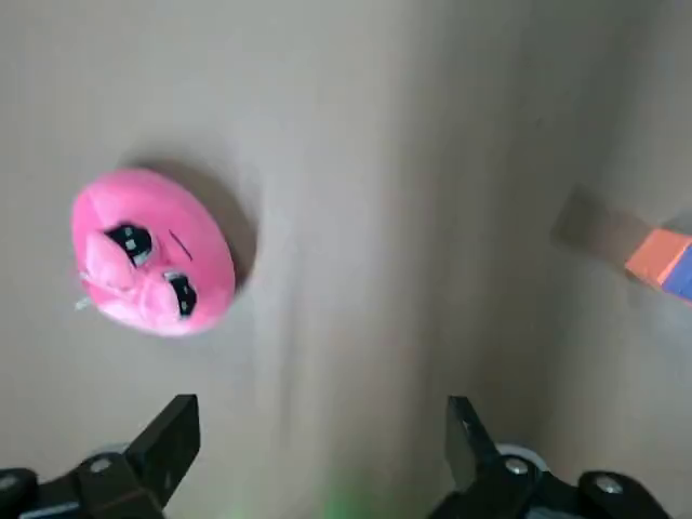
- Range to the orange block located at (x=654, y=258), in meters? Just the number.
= 0.504
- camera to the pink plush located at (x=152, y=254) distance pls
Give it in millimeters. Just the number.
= 380
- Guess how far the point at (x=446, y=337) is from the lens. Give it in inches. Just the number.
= 22.4
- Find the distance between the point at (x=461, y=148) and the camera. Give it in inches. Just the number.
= 19.7
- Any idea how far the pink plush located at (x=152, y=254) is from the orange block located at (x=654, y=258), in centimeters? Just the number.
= 56.3
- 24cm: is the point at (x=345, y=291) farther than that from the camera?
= yes
